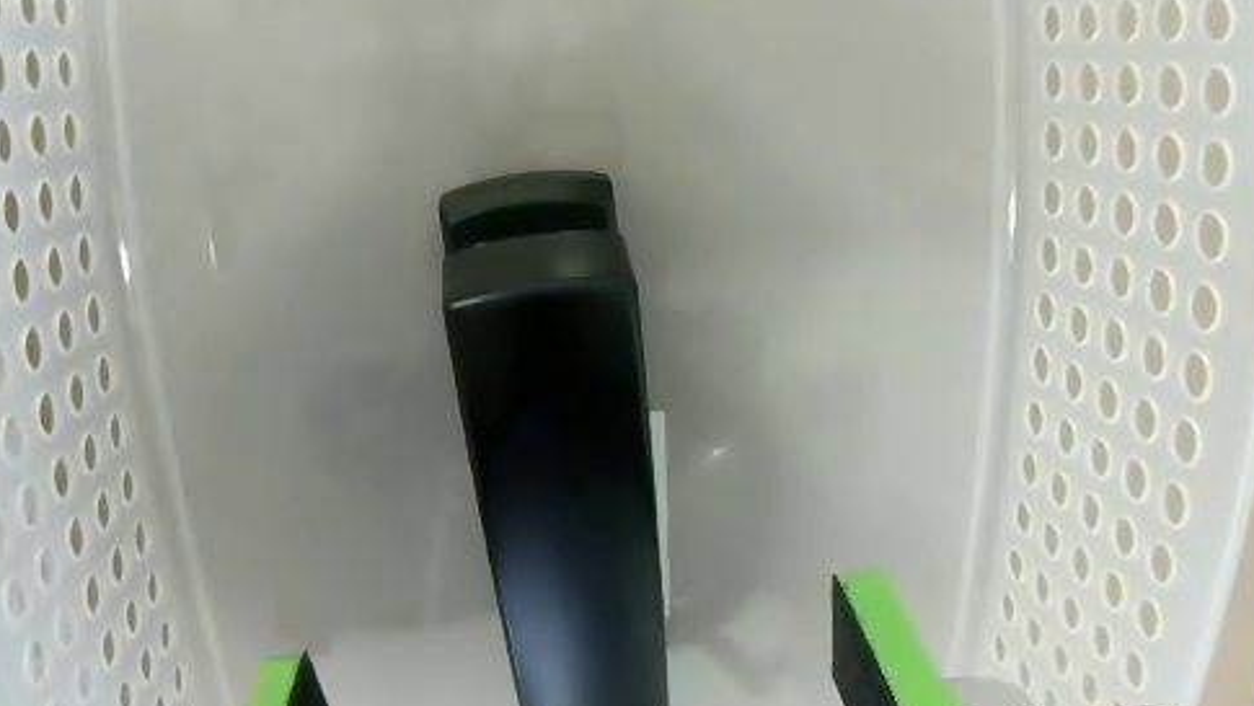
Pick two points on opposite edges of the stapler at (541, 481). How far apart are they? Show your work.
True span ≈ 2.7 cm
Edge pixels: (476, 490), (653, 468)
Apparent span = √((653 - 476)² + (490 - 468)²) = 178 px
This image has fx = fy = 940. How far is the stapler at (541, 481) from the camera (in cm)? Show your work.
Distance from the camera = focal length · true span / apparent span = 940 · 2.7 / 178 = 14.3 cm
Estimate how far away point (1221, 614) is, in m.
0.134
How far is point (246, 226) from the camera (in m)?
0.176
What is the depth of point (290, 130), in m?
0.171
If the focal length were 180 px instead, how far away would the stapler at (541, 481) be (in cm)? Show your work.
Distance from the camera = focal length · true span / apparent span = 180 · 2.7 / 178 = 2.7 cm
